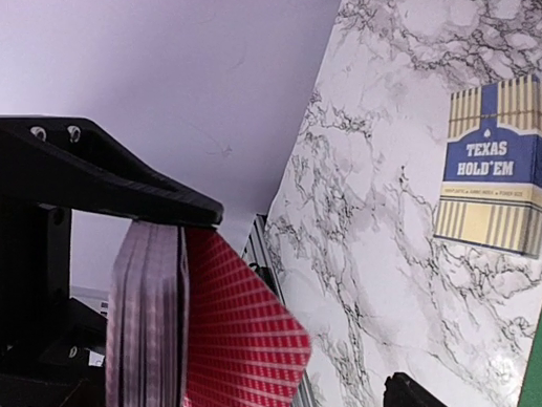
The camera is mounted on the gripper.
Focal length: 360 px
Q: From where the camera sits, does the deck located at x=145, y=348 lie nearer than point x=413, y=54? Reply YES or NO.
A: YES
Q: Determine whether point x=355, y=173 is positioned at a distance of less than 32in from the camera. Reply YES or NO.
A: YES
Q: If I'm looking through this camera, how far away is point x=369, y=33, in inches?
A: About 13.7in.
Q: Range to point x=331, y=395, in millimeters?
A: Around 291mm.
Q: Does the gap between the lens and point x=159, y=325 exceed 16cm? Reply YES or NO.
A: NO
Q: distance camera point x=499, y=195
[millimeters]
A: About 158mm from the camera.
